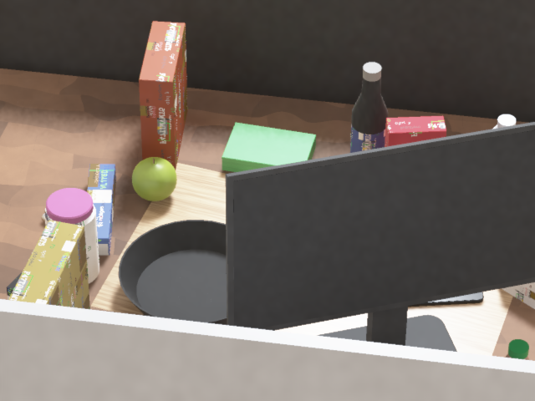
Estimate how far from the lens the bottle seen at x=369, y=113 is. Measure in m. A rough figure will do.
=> 3.3 m
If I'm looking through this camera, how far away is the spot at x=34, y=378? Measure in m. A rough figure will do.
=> 2.5 m
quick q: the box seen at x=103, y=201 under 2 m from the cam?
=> No
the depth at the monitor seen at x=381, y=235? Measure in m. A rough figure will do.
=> 2.9 m
